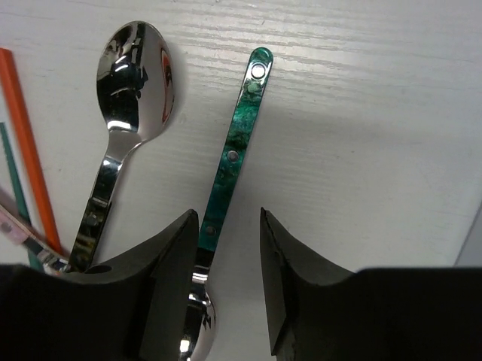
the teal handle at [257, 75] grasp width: 12 mm
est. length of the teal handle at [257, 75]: 117 mm
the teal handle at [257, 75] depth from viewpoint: 152 mm
